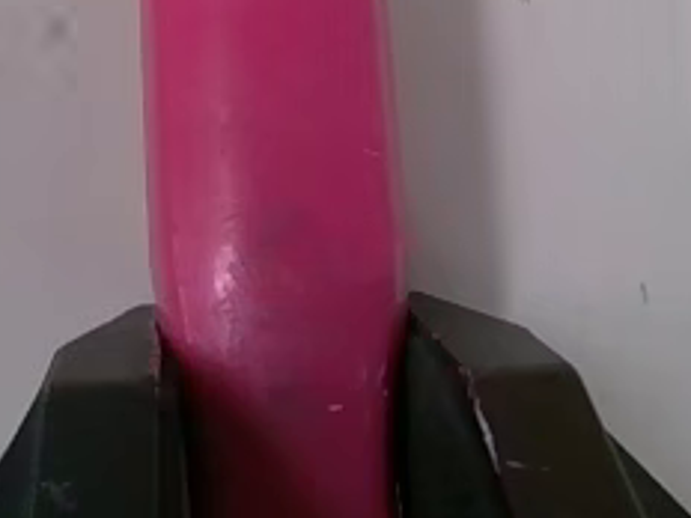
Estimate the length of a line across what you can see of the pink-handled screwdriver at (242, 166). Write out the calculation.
Actual span ≈ 1.9 cm
Edges: (149, 172), (390, 159)
Span in the image = √((390 − 149)² + (172 − 159)²) = 241 px
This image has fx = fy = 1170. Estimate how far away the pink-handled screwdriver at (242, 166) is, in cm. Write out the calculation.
Depth = focal length × actual span / span in the image = 1170 × 1.9 / 241 = 9.2 cm
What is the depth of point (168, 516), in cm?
6.9
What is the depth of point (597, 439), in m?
0.072
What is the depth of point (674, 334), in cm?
9.9
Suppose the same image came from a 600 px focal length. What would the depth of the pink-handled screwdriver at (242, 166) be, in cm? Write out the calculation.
Depth = focal length × actual span / span in the image = 600 × 1.9 / 241 = 4.7 cm
